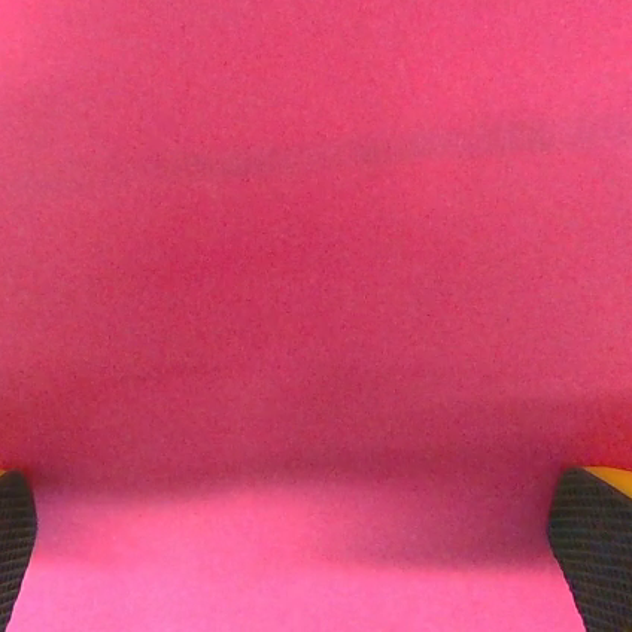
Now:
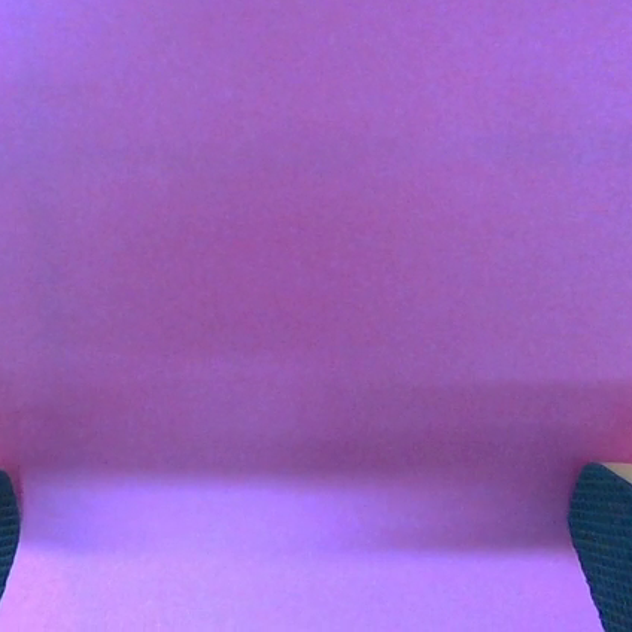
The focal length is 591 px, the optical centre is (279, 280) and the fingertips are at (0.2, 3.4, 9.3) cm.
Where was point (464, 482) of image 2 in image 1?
[442, 495]
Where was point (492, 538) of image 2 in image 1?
[477, 551]
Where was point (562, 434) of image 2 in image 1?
[538, 442]
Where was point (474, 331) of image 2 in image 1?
[442, 341]
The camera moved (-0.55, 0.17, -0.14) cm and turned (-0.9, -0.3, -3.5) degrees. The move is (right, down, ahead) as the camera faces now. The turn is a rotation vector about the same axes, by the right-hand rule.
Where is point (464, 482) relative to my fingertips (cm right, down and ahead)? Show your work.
In image 1: (442, 495)
Lens distortion: small
With the camera's turn undone = (442, 495) rotated by (0.9, 0.3, 3.5) degrees = (431, 494)
Disparity in x = 431 - 464 = -33 px
Pixels from centre = 431 - 279 = 152 px
Depth = (focal length * move right - pixels from centre * move ahead) / disparity = (591 * (-0.55) - 152 * (-0.14)) / (-33) = (-325.05 - (-21.28)) / (-33) = -303.77 / (-33) = 9.2 cm
Right of the camera = (x - centre x) * depth / focal length = (464 - 279) * 9.2 / 591 = 2.9 cm
Down from the camera = (y - centre y) * depth / focal length = (482 - 280) * 9.2 / 591 = 3.1 cm
From the fingertips = (right, down, depth) - fingertips = (2.9, 3.1, 9.2) - (0.2, 3.4, 9.3) = (2.7, -0.3, -0.1) cm
Between the fingers? maybe
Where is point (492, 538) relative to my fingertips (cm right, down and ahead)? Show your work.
In image 1: (477, 551)
Lens distortion: small
With the camera's turn undone = (477, 551) rotated by (0.9, 0.3, 3.5) degrees = (462, 552)
Disparity in x = 462 - 492 = -30 px
Pixels from centre = 462 - 279 = 183 px
Depth = (focal length * move right - pixels from centre * move ahead) / disparity = (591 * (-0.55) - 183 * (-0.14)) / (-30) = (-325.05 - (-25.62)) / (-30) = -299.43 / (-30) = 10.0 cm
Right of the camera = (x - centre x) * depth / focal length = (492 - 279) * 10.0 / 591 = 3.6 cm
Down from the camera = (y - centre y) * depth / focal length = (538 - 280) * 10.0 / 591 = 4.4 cm
From the fingertips = (right, down, depth) - fingertips = (3.6, 4.4, 10.0) - (0.2, 3.4, 9.3) = (3.4, 1.0, 0.7) cm
Between the fingers? maybe
